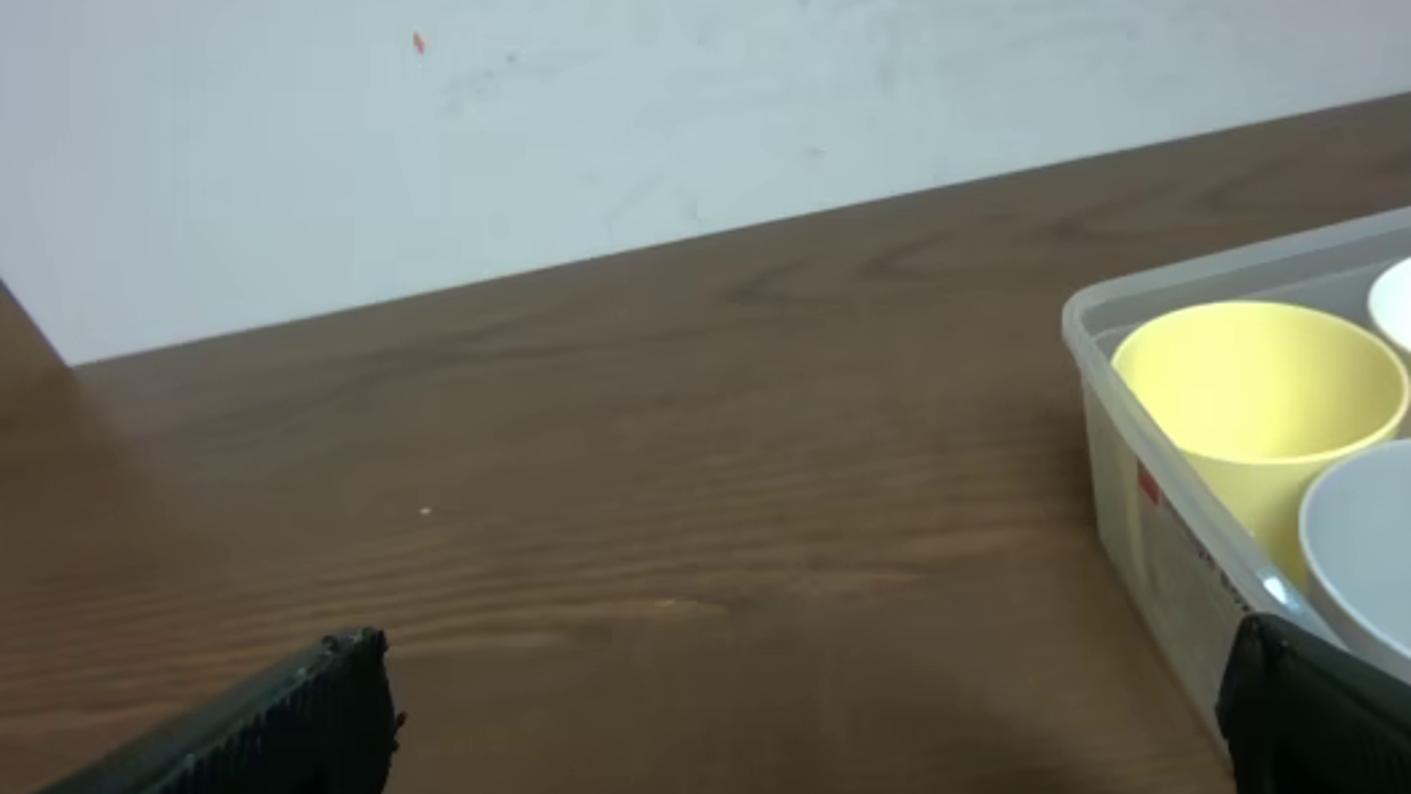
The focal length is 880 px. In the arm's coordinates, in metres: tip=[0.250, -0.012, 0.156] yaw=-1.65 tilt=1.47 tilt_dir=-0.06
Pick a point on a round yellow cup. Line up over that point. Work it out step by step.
Round yellow cup: pixel (1270, 384)
Going straight down, the gripper lands: below the image
Offset right in the image ~ 0.137 m
Offset up in the image ~ 0.168 m
Image right, in the arm's axes = (cos(yaw), sin(yaw)) = (cos(-1.65), sin(-1.65)) = (-0.079, -0.997)
Image up, in the arm's axes = (-sin(yaw), cos(yaw)) = (0.997, -0.079)
Move = offset right * image right + offset up * image up = 0.137 * (-0.079, -0.997) + 0.168 * (0.997, -0.079) = (0.157, -0.150) m
Goal = tip + move = (0.250, -0.012) + (0.157, -0.150) = (0.407, -0.162) m
Distance to move = sqrt(0.157**2 + (-0.150)**2) = 0.217 m
Lined up to begin with (within 0.02 m)? 0.217 >= 0.02, so no
